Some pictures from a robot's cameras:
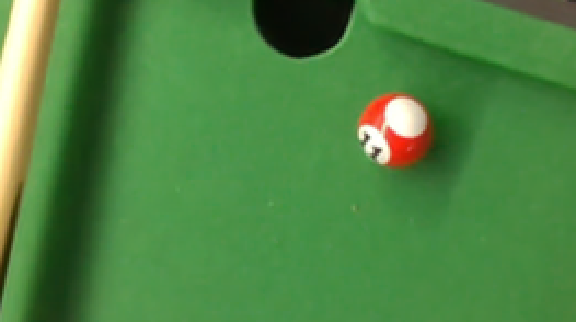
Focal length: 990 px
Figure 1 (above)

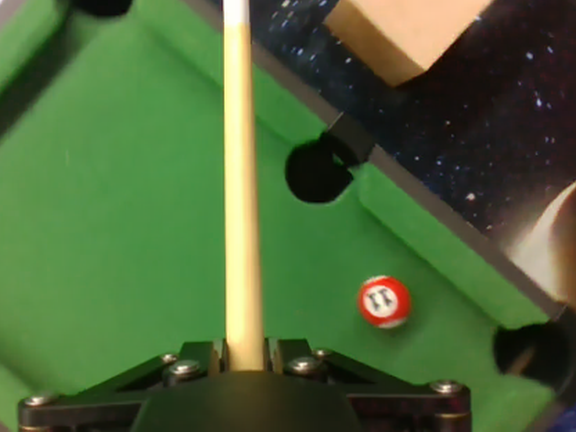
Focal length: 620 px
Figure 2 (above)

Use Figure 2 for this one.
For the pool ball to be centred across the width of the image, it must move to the left.
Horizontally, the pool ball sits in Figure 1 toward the right.
